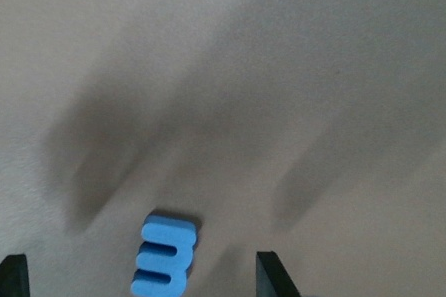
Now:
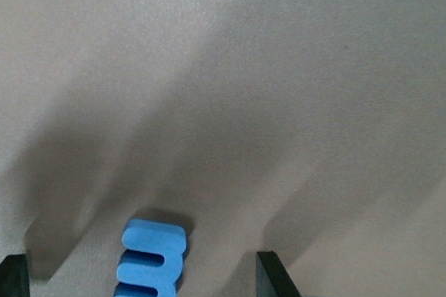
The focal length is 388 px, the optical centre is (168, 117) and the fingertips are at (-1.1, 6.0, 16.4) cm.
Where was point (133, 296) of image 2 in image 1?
[149, 281]
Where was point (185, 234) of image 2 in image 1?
[195, 229]
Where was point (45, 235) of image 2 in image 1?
[73, 223]
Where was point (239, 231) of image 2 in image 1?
[243, 227]
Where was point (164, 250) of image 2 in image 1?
[177, 242]
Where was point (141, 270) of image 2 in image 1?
[157, 259]
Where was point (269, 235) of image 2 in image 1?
[270, 230]
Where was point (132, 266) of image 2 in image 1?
[149, 255]
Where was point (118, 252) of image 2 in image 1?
[137, 243]
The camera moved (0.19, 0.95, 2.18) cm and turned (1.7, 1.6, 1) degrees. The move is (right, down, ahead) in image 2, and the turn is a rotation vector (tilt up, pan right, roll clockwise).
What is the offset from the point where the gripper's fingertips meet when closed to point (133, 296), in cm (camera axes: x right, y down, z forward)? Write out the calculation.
Match in image 1: (149, 281)
Lens distortion: small
Corrected for the turn = (149, 281) rotated by (-1.7, -1.6, -1) degrees = (141, 295)
Disparity in x = 141 - 133 = 8 px, too small to triangulate
Depth by eye ≈ 14.8 cm
Right of the camera = (x - centre x) · depth / focal length = (133 - 168) · 14.8 / 388 = -1.3 cm
Down from the camera = (y - centre y) · depth / focal length = (296 - 117) · 14.8 / 388 = 6.8 cm
Offset = (right, down, depth) - fingertips = (-1.3, 6.8, 14.8) - (-1.1, 6.0, 16.4) = (-0.2, 0.8, -1.6) cm
Would the fingertips close on that exact spot? yes
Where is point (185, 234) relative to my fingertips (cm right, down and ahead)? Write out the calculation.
Match in image 1: (195, 229)
Lens distortion: small
Corrected for the turn = (195, 229) rotated by (-1.7, -1.6, -1) degrees = (186, 241)
Disparity in y = 241 - 234 = 7 px, too small to triangulate
Depth by eye ≈ 14.7 cm
Right of the camera = (x - centre x) · depth / focal length = (185 - 168) · 14.7 / 388 = 0.6 cm
Down from the camera = (y - centre y) · depth / focal length = (234 - 117) · 14.7 / 388 = 4.4 cm
Offset = (right, down, depth) - fingertips = (0.6, 4.4, 14.7) - (-1.1, 6.0, 16.4) = (1.7, -1.6, -1.7) cm
Would the fingertips close on that exact spot? maybe
